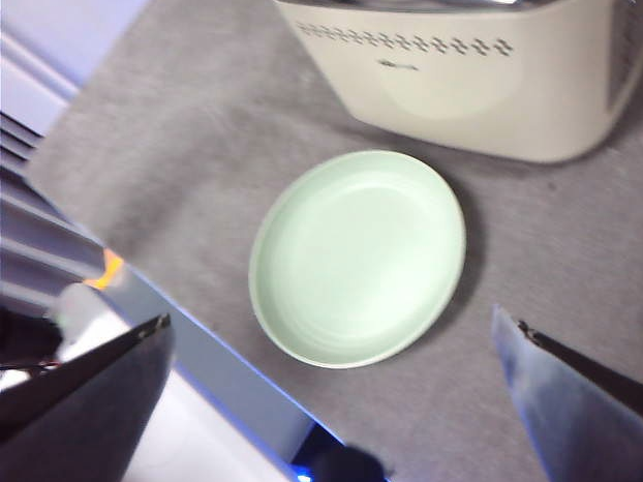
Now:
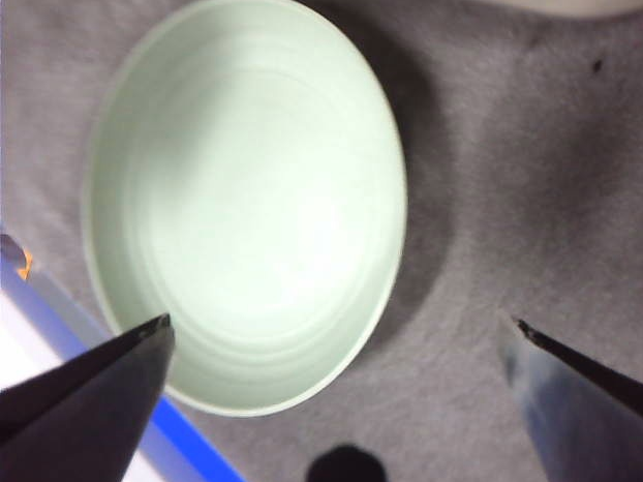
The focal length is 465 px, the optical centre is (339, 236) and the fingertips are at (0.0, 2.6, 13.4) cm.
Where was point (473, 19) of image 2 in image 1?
[492, 167]
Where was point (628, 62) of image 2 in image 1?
[565, 185]
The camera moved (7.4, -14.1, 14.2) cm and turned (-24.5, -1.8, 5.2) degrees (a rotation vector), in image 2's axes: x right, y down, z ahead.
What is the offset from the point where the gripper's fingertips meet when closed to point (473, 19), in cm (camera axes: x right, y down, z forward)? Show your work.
In image 1: (492, 167)
Lens distortion: small
Without the rotation = (492, 167) rotated by (24.5, 1.8, -5.2) degrees = (521, -86)
Parallax in y = -86 − 19 = -105 px
Pixels from centre = -86 − 236 = -322 px
Depth = (focal length × move down − pixels from centre × move ahead) / parallax = (465 × (-14.1) − (-322) × 14.2) / (-105) = (-6556.5 − (-4572.4)) / (-105) = -1984.1 / (-105) = 18.9 cm
Right of the camera = (x − centre x) × depth / focal length = (473 − 339) × 18.9 / 465 = 5.4 cm
Down from the camera = (y − centre y) × depth / focal length = (19 − 236) × 18.9 / 465 = -8.8 cm
Offset = (right, down, depth) − fingertips = (5.4, -8.8, 18.9) − (0.0, 2.6, 13.4) = (5.4, -11.4, 5.5) cm
Would closing now pinch that exact spot? no
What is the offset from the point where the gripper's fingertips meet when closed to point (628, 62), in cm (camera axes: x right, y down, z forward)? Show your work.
In image 1: (565, 185)
Lens distortion: small
Without the rotation = (565, 185) rotated by (24.5, 1.8, -5.2) degrees = (607, -71)
Parallax in y = -71 − 62 = -133 px
Pixels from centre = -71 − 236 = -307 px
Depth = (focal length × move down − pixels from centre × move ahead) / parallax = (465 × (-14.1) − (-307) × 14.2) / (-133) = (-6556.5 − (-4359.4)) / (-133) = -2197.1 / (-133) = 16.5 cm
Right of the camera = (x − centre x) × depth / focal length = (628 − 339) × 16.5 / 465 = 10.3 cm
Down from the camera = (y − centre y) × depth / focal length = (62 − 236) × 16.5 / 465 = -6.2 cm
Offset = (right, down, depth) − fingertips = (10.3, -6.2, 16.5) − (0.0, 2.6, 13.4) = (10.3, -8.8, 3.1) cm
Would closing now pinch that exact spot? no
